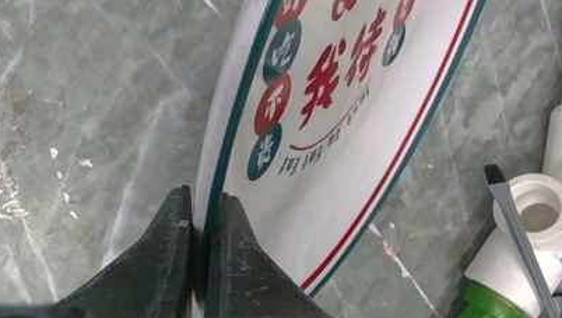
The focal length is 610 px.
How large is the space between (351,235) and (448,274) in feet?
0.310

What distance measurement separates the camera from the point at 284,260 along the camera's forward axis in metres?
0.214

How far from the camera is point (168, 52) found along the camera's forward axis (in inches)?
11.06

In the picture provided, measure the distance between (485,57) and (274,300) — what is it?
273 mm

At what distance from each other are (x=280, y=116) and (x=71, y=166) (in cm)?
13.8

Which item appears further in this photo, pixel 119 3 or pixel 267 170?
pixel 119 3

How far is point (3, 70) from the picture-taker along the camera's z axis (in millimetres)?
262

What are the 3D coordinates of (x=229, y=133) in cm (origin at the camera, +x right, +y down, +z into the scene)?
(-1.1, -0.5, 12.5)

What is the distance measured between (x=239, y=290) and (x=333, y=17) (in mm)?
107

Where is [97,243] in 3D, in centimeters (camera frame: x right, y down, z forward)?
(-8.5, 3.9, 27.3)

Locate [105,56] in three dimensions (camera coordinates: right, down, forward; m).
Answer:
(-0.082, -0.048, 0.274)

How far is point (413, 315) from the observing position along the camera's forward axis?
312 mm

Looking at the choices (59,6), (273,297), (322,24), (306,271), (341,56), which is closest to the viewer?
(273,297)

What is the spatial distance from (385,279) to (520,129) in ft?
0.356

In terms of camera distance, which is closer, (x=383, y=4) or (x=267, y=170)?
(x=267, y=170)

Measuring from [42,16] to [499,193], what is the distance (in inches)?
8.48

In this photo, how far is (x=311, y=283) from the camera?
22.5cm

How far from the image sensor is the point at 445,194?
1.040 ft

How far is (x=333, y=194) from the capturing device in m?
0.240

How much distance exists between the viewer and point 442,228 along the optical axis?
31.6 centimetres

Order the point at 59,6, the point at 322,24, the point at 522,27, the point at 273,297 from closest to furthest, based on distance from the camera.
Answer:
the point at 273,297
the point at 322,24
the point at 59,6
the point at 522,27

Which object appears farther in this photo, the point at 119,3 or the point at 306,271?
the point at 119,3

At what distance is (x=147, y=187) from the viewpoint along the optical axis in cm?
27.9
